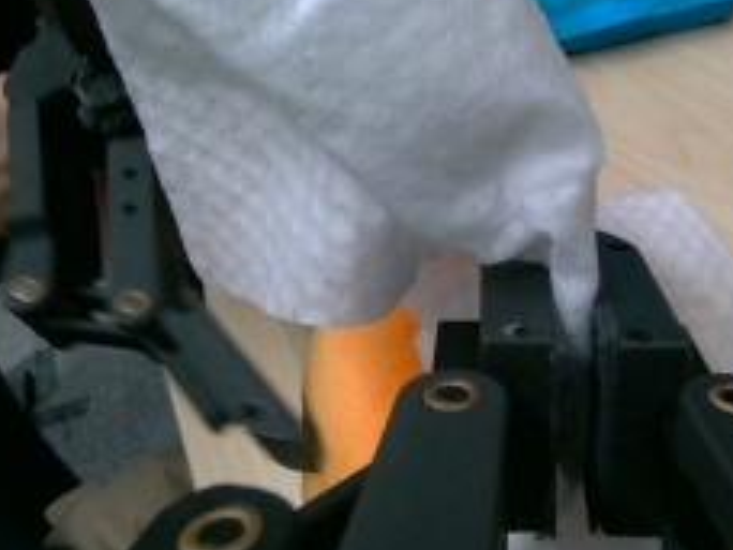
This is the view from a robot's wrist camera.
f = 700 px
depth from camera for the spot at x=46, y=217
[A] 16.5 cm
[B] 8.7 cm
[A] 16.5 cm

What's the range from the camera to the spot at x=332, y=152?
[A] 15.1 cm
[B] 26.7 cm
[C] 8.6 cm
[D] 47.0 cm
[C] 8.6 cm

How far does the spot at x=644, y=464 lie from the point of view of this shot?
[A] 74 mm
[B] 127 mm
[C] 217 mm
[A] 74 mm

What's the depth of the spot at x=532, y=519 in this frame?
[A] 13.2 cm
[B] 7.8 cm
[B] 7.8 cm

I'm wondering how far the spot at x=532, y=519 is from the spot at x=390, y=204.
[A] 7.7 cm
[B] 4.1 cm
[B] 4.1 cm

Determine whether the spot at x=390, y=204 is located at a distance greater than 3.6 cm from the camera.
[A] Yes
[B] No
[A] Yes

